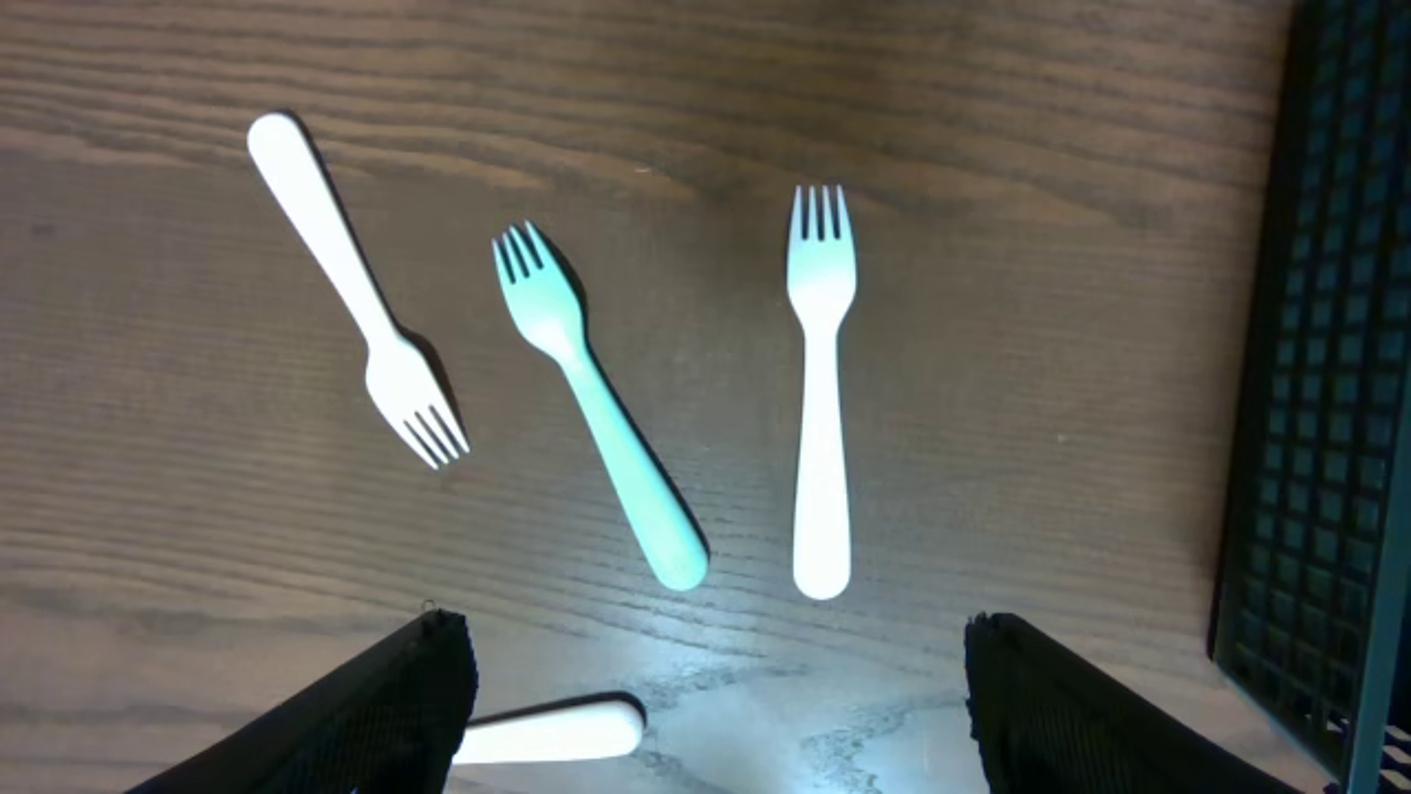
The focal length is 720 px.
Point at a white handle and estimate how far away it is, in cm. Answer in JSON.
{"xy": [281, 151], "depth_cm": 29.0}
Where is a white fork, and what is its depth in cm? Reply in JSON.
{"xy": [404, 387], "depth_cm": 28.5}
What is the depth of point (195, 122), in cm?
29.6
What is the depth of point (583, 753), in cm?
28.8
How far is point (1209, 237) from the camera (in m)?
0.27
